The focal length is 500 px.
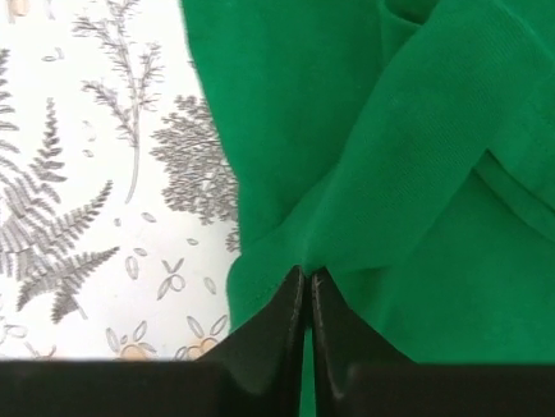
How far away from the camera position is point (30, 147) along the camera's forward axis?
0.222m

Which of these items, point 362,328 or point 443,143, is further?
point 443,143

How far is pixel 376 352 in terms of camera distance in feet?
0.272

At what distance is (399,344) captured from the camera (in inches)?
7.43

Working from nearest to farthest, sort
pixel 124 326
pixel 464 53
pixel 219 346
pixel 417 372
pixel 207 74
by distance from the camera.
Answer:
pixel 417 372
pixel 219 346
pixel 464 53
pixel 207 74
pixel 124 326

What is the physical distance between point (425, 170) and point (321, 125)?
59mm

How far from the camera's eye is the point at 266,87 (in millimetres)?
185

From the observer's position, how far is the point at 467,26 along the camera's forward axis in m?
0.112

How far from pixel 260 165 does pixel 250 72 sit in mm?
34

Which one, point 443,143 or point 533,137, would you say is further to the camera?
point 533,137

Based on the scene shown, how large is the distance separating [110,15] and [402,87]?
5.36 inches

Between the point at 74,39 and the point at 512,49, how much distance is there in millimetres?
171

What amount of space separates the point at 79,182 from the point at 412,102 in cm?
15.3

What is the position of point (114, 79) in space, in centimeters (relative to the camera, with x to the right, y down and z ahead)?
(-6.6, -5.2, 20.8)

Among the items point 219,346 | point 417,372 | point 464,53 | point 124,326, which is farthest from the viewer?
point 124,326

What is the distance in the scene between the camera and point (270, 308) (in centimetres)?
10.8

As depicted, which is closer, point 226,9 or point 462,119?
point 462,119

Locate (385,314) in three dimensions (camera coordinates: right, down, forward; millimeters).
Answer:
(41, 40, 187)

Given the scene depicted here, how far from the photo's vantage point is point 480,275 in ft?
0.582

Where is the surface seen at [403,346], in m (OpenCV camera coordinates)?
(0.048, 0.052, 0.188)

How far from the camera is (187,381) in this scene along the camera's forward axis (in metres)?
0.034

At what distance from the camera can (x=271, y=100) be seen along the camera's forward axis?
0.605ft

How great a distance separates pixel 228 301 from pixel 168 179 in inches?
2.18
